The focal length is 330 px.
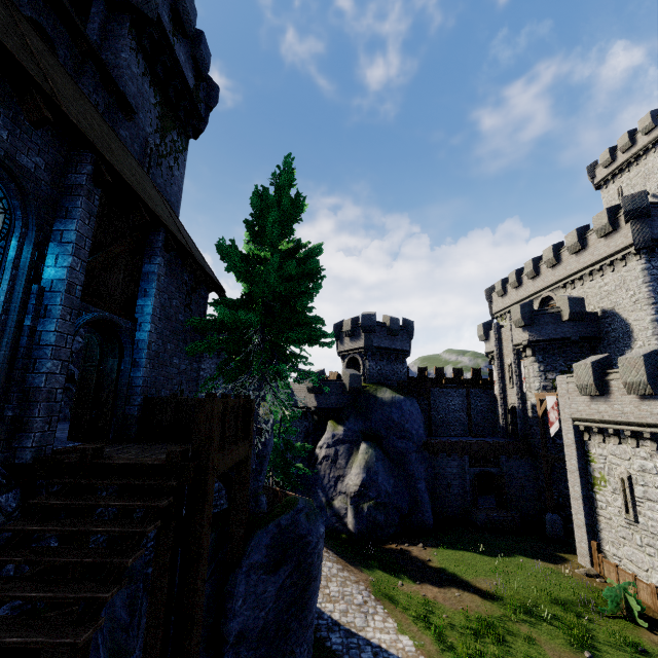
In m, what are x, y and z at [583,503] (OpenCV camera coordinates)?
(14.72, 10.08, 19.03)

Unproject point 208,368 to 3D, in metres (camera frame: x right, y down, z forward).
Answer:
(-14.39, 4.71, 39.19)

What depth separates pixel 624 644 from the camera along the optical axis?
13.0 metres

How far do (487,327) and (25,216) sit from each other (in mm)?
36632

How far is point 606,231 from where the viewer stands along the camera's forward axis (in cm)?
2484

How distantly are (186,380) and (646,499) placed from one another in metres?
21.8

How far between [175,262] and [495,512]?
27.9 meters

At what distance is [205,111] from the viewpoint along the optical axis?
19812mm

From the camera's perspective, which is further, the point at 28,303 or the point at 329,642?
the point at 329,642

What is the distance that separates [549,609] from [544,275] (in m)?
27.3

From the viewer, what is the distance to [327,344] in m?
11.6

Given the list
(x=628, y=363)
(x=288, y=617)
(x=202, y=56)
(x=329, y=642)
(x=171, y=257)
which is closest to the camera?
(x=288, y=617)

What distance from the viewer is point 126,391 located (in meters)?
8.27

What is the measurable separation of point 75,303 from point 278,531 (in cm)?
700

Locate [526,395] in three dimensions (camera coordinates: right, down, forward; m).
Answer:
(17.22, 5.77, 28.62)

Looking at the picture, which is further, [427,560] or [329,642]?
[427,560]

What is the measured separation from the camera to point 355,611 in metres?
14.3

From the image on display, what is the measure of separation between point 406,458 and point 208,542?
2326 cm

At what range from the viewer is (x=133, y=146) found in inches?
539

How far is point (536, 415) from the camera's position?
27.3 m

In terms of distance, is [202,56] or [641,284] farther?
[641,284]

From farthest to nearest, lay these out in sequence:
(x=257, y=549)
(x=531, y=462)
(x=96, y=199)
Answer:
(x=531, y=462) > (x=257, y=549) > (x=96, y=199)

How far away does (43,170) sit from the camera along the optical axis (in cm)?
596
